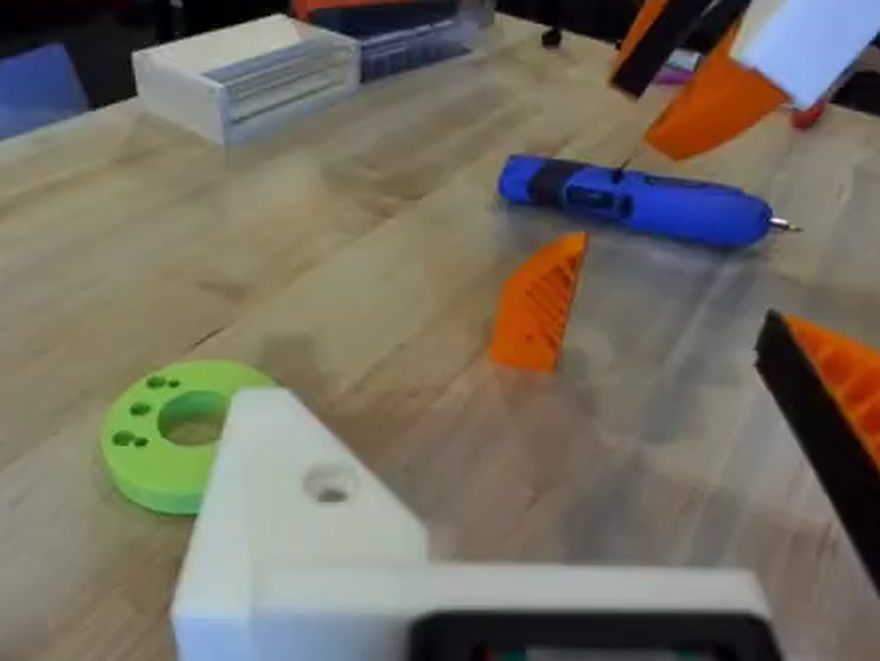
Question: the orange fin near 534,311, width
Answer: about 37 millimeters

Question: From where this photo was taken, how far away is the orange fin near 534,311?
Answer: about 405 millimeters

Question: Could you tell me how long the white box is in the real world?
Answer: about 209 millimeters

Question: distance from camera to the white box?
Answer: about 645 millimeters

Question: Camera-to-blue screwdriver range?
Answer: about 532 millimeters

